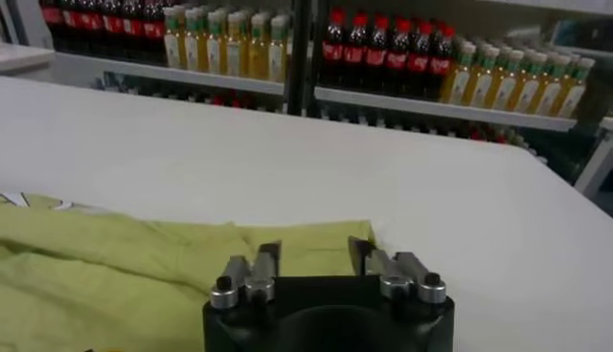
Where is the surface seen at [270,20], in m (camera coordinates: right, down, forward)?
(-0.134, -0.539, 1.070)

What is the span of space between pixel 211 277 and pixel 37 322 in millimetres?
119

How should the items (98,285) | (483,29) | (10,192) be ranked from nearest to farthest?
(98,285), (10,192), (483,29)

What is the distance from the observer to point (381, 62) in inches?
41.24

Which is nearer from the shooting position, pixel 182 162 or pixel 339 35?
pixel 182 162

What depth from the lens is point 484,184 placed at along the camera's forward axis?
475 millimetres

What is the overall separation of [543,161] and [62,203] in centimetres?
135.2

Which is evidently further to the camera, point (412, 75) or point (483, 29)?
point (483, 29)

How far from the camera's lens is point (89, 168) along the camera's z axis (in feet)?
1.301

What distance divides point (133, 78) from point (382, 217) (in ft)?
4.472

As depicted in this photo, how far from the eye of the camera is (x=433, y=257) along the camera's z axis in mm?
328

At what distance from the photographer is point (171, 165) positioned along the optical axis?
16.82 inches

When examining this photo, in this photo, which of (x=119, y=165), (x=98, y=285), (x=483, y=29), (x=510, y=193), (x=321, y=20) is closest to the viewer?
(x=98, y=285)

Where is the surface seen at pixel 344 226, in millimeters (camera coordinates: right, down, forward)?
(37, 51, 348)

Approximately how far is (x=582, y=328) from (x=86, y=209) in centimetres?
48.2

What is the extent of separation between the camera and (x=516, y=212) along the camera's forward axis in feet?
1.372

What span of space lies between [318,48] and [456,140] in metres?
0.621

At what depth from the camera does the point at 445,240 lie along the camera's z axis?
353 millimetres

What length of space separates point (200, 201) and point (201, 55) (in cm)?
89.9

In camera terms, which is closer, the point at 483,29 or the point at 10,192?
the point at 10,192

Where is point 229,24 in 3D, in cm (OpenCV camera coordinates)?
(-26.7, -51.4, 104.7)

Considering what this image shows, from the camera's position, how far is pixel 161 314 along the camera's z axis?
23.9cm

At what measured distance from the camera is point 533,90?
1029mm
